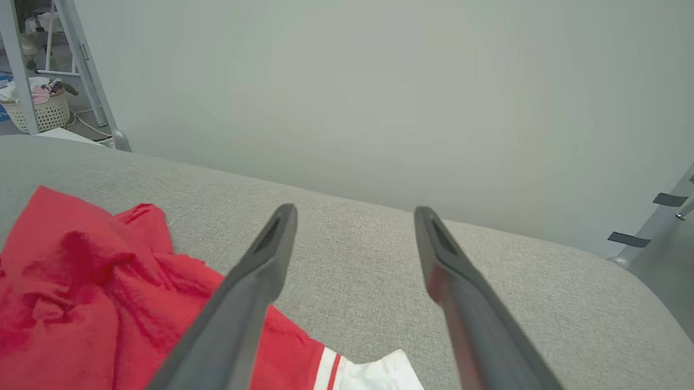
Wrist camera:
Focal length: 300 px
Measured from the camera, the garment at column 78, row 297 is 21.4 cm away.
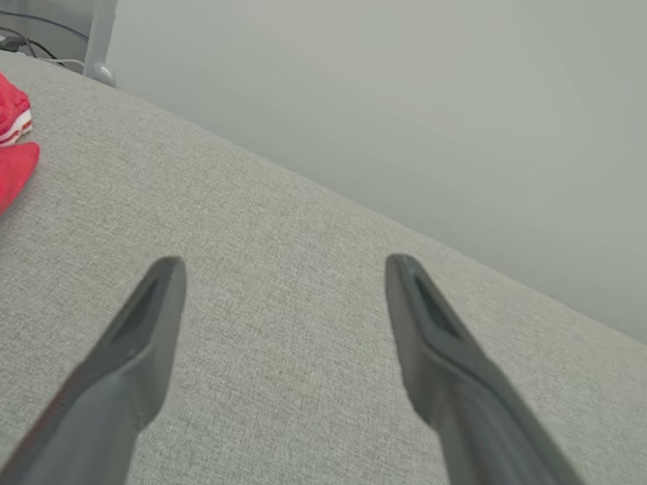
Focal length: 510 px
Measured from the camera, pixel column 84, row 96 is 39.4 cm away.
